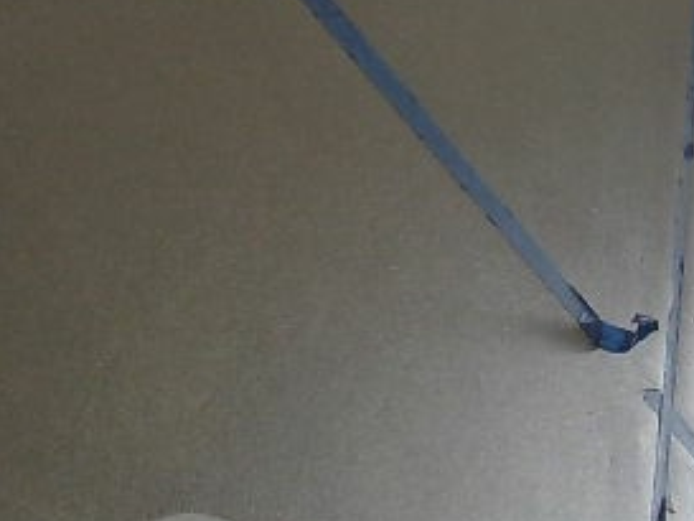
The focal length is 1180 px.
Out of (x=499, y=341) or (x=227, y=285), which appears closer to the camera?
(x=227, y=285)

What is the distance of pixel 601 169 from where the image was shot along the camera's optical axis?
0.459 meters

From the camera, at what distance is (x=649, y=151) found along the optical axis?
50.6cm

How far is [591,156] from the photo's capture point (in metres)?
0.455

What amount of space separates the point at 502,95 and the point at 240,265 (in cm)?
15.7

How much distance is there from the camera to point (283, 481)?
0.893ft

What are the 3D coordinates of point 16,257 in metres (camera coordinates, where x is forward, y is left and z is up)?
(0.224, 0.062, 0.000)

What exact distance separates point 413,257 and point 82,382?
13.1 centimetres

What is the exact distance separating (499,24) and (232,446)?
206mm

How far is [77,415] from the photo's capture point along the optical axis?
0.746 feet

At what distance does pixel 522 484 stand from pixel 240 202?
0.142m

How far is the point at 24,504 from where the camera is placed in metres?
0.213

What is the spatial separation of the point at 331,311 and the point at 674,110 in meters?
0.296

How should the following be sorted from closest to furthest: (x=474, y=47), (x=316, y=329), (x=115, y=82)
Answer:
(x=115, y=82), (x=316, y=329), (x=474, y=47)

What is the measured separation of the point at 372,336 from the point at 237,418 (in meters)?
0.060

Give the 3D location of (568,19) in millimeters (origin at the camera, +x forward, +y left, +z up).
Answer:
(460, -84, 91)

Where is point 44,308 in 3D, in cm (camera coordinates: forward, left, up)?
(22.6, 5.8, -0.9)

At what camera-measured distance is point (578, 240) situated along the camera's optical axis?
43.0 cm

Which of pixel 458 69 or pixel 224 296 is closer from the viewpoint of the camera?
pixel 224 296

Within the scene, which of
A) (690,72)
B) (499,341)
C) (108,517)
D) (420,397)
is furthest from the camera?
(690,72)

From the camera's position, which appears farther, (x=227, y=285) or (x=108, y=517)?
(x=227, y=285)

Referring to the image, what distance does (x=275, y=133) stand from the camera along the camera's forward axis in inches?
11.67

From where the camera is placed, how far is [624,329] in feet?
1.453
